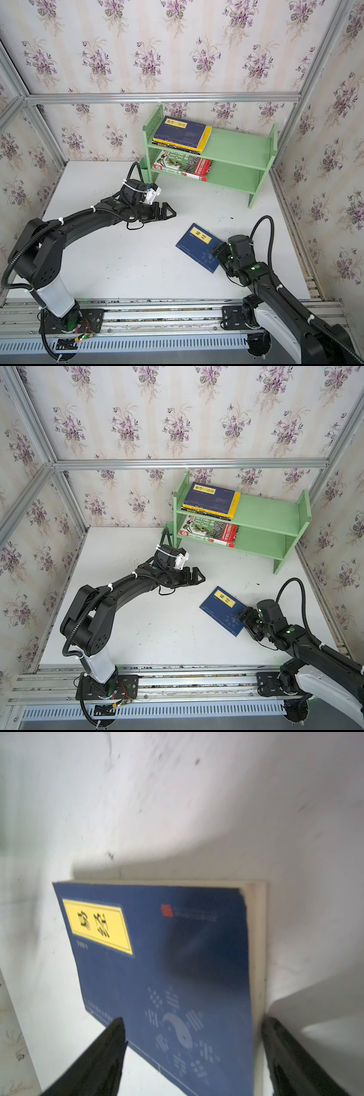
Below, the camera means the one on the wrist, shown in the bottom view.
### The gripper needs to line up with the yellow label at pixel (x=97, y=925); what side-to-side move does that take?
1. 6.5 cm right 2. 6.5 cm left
2

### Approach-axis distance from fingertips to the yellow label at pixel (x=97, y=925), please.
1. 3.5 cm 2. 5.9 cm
2

